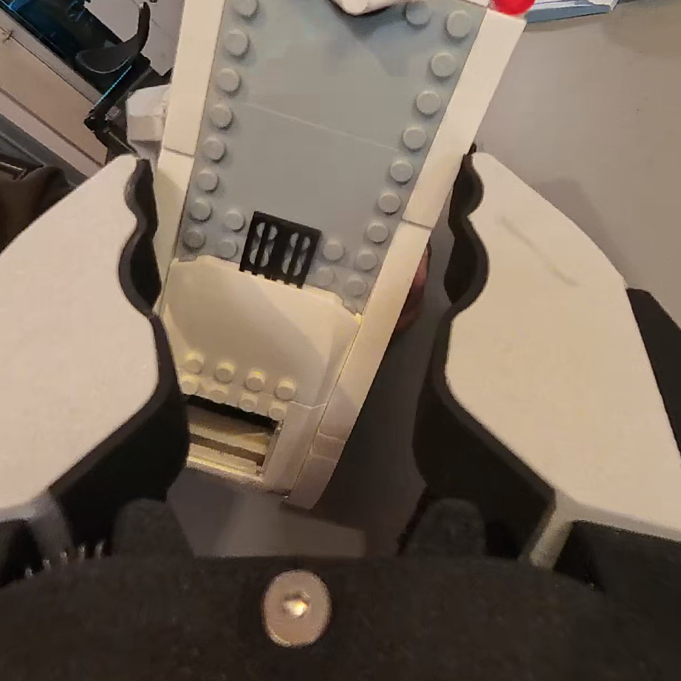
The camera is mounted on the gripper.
Which is farther out, the point at x=513, y=25 or the point at x=426, y=363?
=> the point at x=426, y=363
Which is farther out, the point at x=292, y=69 or the point at x=133, y=117?
=> the point at x=133, y=117
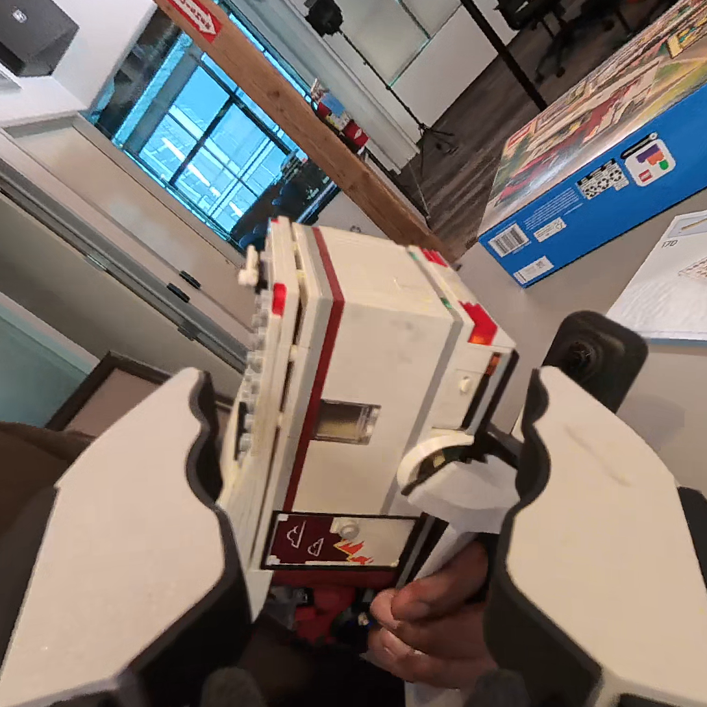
Which is farther out, the point at x=526, y=239 or the point at x=435, y=581?
=> the point at x=526, y=239
Which is farther out, the point at x=695, y=689 or the point at x=88, y=226?
=> the point at x=88, y=226
